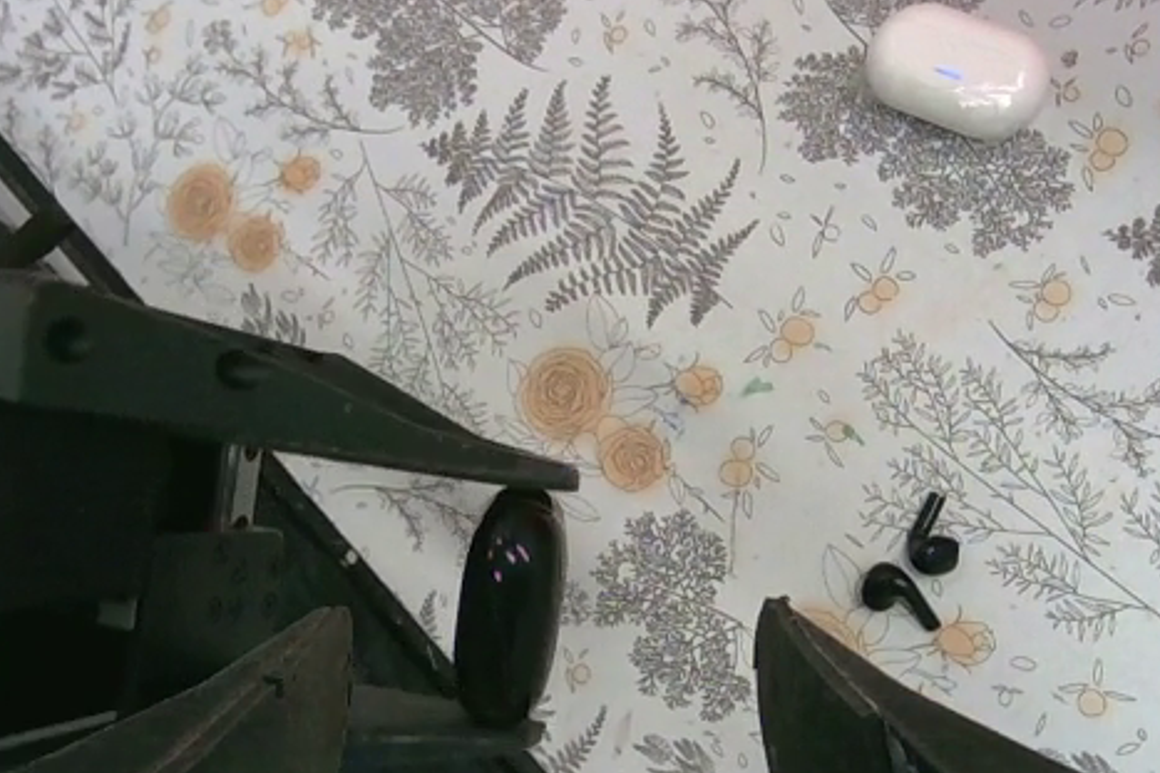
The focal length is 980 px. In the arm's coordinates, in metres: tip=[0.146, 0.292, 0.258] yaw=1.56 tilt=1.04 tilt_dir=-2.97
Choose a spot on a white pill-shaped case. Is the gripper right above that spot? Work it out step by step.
White pill-shaped case: pixel (945, 68)
Where the gripper would land: (750, 637)
Offset right in the image ≈ 0.082 m
Offset up in the image ≈ 0.207 m
Image right, in the arm's axes = (cos(yaw), sin(yaw)) = (cos(1.56), sin(1.56)) = (0.011, 1.000)
Image up, in the arm's axes = (-sin(yaw), cos(yaw)) = (-1.000, 0.011)
Move = offset right × image right + offset up × image up = 0.082 × (0.011, 1.000) + 0.207 × (-1.000, 0.011) = (-0.206, 0.084) m
Target = tip + move = (0.146, 0.292) + (-0.206, 0.084) = (-0.060, 0.376) m
Distance to move = √((-0.206)² + 0.084²) = 0.222 m
Lined up (within 0.02 m)? 0.222 ≥ 0.02, so no
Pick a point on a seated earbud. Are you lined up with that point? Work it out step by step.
Seated earbud: pixel (885, 585)
Where the gripper would land: (750, 637)
Offset right in the image ≈ 0.052 m
Offset up in the image ≈ 0.019 m
Image right, in the arm's axes = (cos(yaw), sin(yaw)) = (cos(1.56), sin(1.56)) = (0.011, 1.000)
Image up, in the arm's axes = (-sin(yaw), cos(yaw)) = (-1.000, 0.011)
Move = offset right × image right + offset up × image up = 0.052 × (0.011, 1.000) + 0.019 × (-1.000, 0.011) = (-0.018, 0.052) m
Target = tip + move = (0.146, 0.292) + (-0.018, 0.052) = (0.128, 0.344) m
Distance to move = √((-0.018)² + 0.052²) = 0.055 m
Lined up (within 0.02 m)? 0.055 ≥ 0.02, so no
